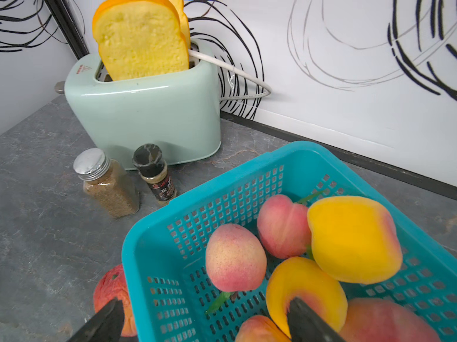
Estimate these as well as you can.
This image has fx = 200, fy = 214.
Viewed from the camera, which direction does the yellow-orange peach at (355, 245) move if it trades places with the green leaf at (224, 296): right or left?
a: left
b: right
a
If the photo were mistakenly rotated 180 degrees and then flipped top-to-bottom, which side of centre would the yellow-orange peach at (355, 245) be on, right or left?
a: left
b: right
a
